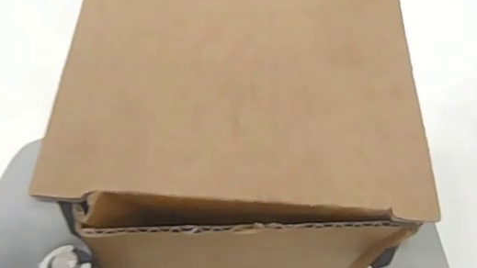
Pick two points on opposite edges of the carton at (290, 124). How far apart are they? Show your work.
True size ~ 8.3 cm
Opposite edges: (53, 110), (424, 133)
Size in the image = sqrt((424 - 53)**2 + (133 - 110)**2) = 372 px
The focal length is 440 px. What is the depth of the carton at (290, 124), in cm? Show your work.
Distance = focal length * true size / size in the image = 440 * 8.3 / 372 = 9.8 cm
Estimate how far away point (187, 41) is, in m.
0.106
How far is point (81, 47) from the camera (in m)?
0.104
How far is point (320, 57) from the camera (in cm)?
10.6
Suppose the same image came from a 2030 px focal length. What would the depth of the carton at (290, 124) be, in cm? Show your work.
Distance = focal length * true size / size in the image = 2030 * 8.3 / 372 = 45.3 cm
